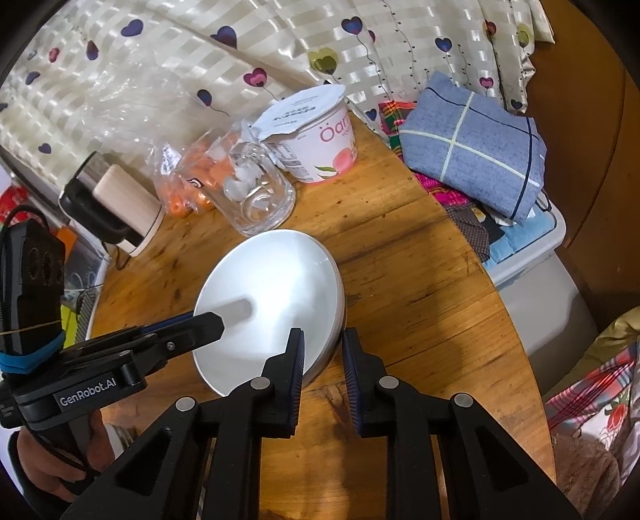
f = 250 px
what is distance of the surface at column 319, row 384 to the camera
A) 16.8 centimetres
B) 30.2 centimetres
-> A) 16.8 centimetres
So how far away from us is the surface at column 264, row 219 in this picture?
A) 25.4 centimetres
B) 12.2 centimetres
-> A) 25.4 centimetres
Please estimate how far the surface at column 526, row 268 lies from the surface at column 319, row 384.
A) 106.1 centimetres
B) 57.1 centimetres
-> B) 57.1 centimetres
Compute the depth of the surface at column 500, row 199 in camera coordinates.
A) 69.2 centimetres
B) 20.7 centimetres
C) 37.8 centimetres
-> C) 37.8 centimetres
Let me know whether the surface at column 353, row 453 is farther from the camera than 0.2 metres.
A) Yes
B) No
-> B) No
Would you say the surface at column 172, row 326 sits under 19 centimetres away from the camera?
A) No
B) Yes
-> B) Yes
